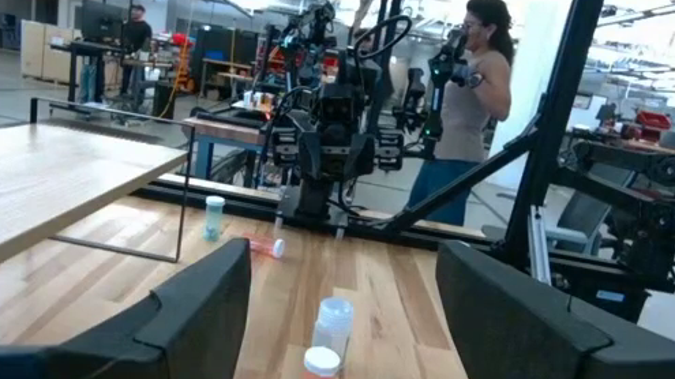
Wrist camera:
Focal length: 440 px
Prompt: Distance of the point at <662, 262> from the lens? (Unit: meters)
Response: 0.79 metres

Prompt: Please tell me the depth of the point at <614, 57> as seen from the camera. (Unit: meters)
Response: 4.33 metres

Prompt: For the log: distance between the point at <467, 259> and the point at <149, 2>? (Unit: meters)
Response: 5.04 metres

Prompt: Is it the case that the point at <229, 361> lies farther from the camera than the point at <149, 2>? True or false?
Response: false

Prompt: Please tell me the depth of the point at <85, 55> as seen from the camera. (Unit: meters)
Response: 4.24 metres

